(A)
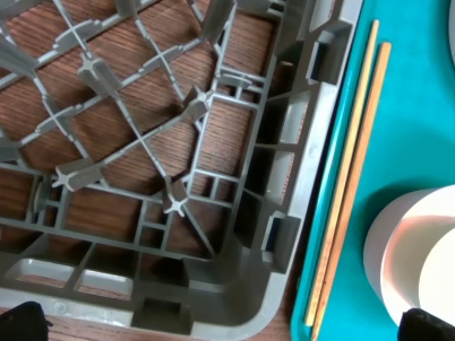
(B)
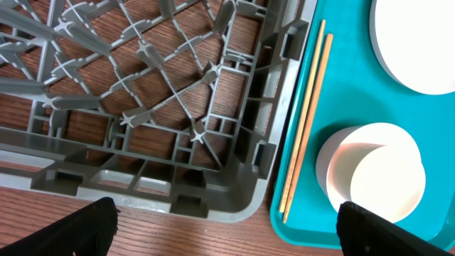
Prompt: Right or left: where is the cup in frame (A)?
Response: right

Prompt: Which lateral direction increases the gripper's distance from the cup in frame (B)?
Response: left

